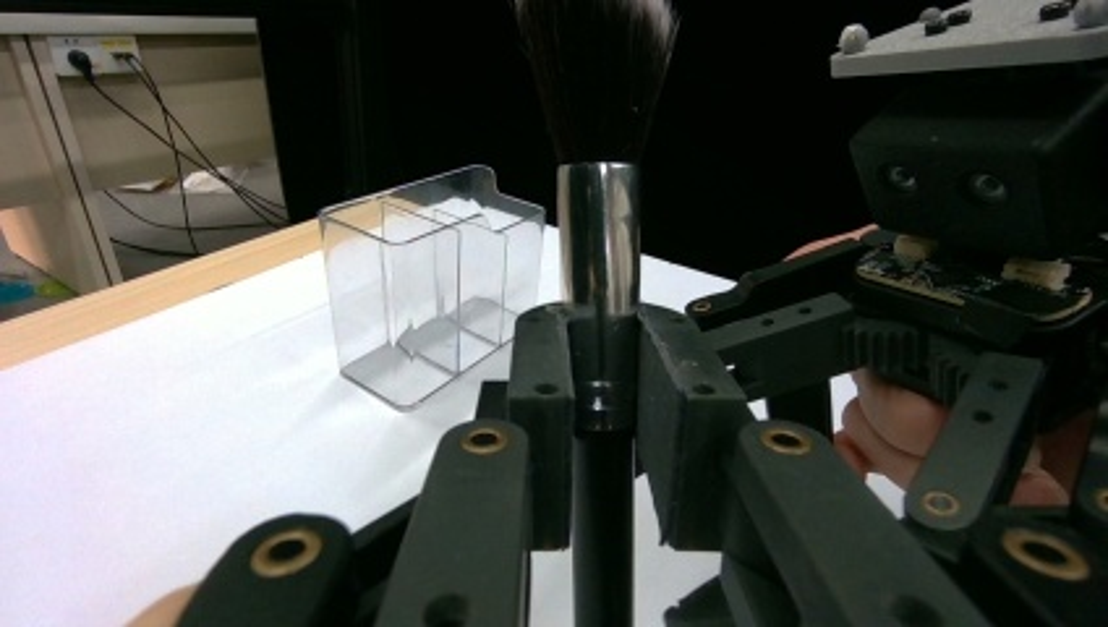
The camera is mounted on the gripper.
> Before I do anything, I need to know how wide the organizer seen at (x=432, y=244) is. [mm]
130 millimetres
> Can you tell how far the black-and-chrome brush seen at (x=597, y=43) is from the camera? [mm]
79 millimetres
